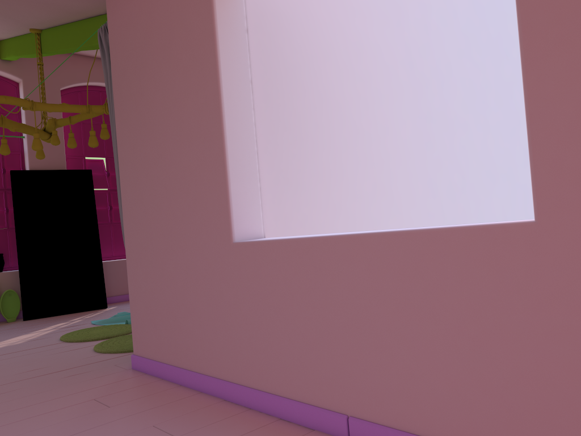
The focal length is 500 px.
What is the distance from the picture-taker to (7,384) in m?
3.73

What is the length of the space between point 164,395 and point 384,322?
1723mm

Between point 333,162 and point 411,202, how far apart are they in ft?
3.18

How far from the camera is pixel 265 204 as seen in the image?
10.3 feet

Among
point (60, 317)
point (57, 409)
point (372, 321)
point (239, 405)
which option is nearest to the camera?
point (372, 321)

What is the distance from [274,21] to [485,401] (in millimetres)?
2596

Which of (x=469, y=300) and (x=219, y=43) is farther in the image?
(x=219, y=43)

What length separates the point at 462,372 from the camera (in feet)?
6.07

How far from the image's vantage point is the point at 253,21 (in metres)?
3.17

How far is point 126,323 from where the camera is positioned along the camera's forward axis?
19.4 feet

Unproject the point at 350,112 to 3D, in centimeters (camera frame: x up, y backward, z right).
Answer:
(83, -376, 45)

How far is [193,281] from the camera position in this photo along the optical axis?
10.5ft

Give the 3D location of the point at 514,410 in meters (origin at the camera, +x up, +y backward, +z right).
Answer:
(-0.63, -1.71, 0.76)

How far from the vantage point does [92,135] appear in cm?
520

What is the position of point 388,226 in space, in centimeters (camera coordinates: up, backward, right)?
(-2, -398, 78)

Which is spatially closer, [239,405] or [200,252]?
[239,405]

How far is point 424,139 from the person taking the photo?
441 centimetres

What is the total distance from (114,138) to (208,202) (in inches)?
56.1

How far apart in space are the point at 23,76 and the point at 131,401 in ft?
21.2

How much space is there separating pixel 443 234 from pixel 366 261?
39 centimetres

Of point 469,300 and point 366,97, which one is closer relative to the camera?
point 469,300

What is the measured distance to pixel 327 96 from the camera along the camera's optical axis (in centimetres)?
359

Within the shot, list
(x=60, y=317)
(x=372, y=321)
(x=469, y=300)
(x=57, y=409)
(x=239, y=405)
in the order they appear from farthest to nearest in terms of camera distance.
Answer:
(x=60, y=317) → (x=57, y=409) → (x=239, y=405) → (x=372, y=321) → (x=469, y=300)
